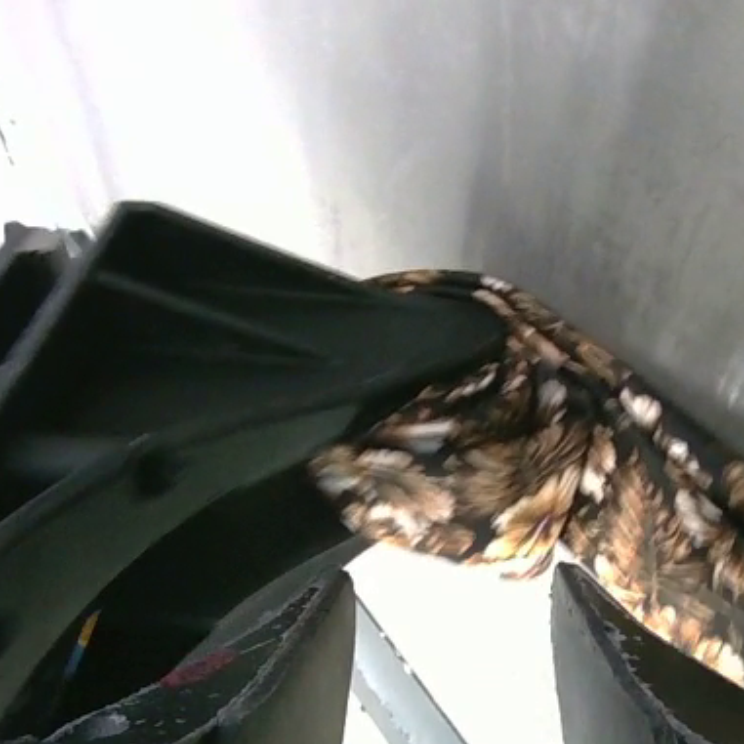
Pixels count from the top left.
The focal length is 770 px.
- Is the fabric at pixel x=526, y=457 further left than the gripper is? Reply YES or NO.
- NO
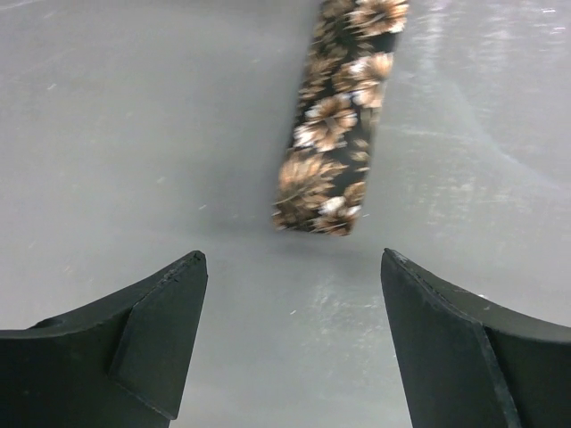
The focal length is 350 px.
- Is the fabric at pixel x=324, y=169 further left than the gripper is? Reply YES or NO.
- NO
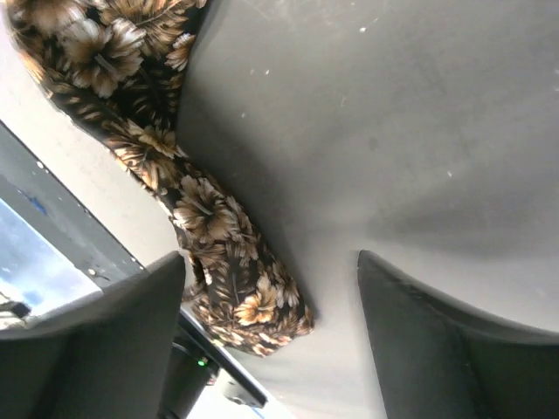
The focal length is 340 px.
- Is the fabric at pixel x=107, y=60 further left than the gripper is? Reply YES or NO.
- YES
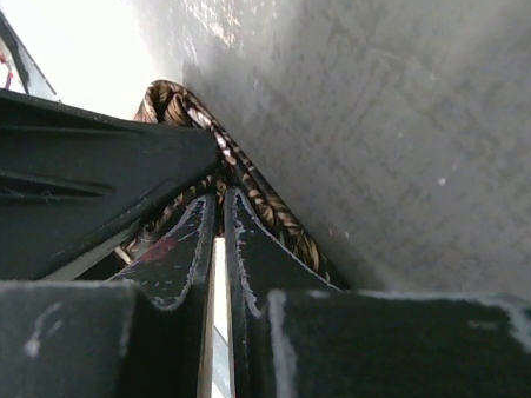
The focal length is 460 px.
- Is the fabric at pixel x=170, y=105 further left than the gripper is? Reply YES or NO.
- YES
